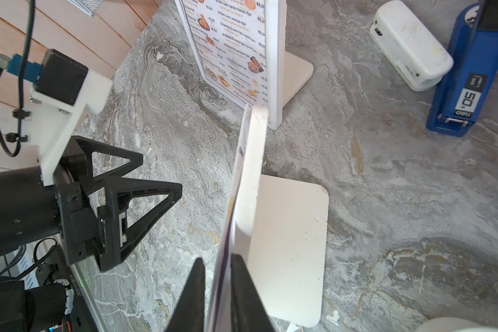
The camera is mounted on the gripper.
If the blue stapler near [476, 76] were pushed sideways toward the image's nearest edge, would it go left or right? right
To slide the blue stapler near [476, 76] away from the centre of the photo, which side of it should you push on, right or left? left
